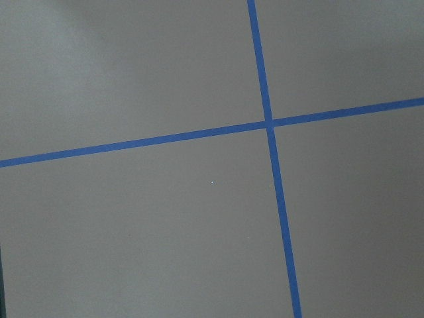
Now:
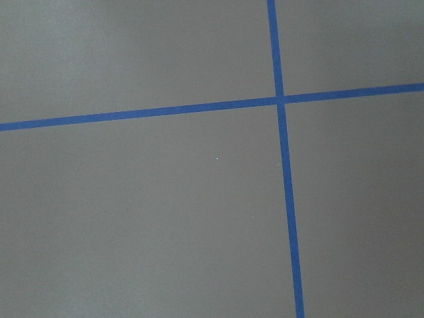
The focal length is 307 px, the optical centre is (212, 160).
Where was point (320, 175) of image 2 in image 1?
[312, 194]
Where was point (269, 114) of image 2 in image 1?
[260, 137]
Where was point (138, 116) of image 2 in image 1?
[136, 146]
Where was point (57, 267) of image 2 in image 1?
[65, 293]
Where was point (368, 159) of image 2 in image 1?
[356, 176]
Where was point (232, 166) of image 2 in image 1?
[227, 189]
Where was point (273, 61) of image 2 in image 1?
[261, 87]
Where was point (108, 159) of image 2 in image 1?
[110, 187]
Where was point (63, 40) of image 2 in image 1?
[63, 78]
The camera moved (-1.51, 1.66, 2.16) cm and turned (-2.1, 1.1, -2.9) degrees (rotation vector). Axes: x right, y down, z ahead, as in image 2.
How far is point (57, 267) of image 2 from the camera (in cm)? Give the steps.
Same point in image 1: (65, 293)
Lens distortion: small
Corrected for the turn = (65, 293) rotated by (2.1, -1.1, 2.9) degrees = (54, 273)
Disparity in y = 273 - 267 = 6 px, too small to triangulate
Estimated depth ≈ 40.6 cm
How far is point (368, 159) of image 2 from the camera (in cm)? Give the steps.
Same point in image 1: (356, 176)
Lens distortion: small
Corrected for the turn = (356, 176) rotated by (2.1, -1.1, 2.9) degrees = (348, 172)
Disparity in x = 348 - 368 = -20 px
Pixels from centre = 348 - 212 = 136 px
Depth = (focal length · move right - pixels from centre · move ahead) / disparity = (307 · (-1.51) - 136 · 2.16) / (-20) = (-463.57 - 293.76) / (-20) = -757.33 / (-20) = 37.9 cm
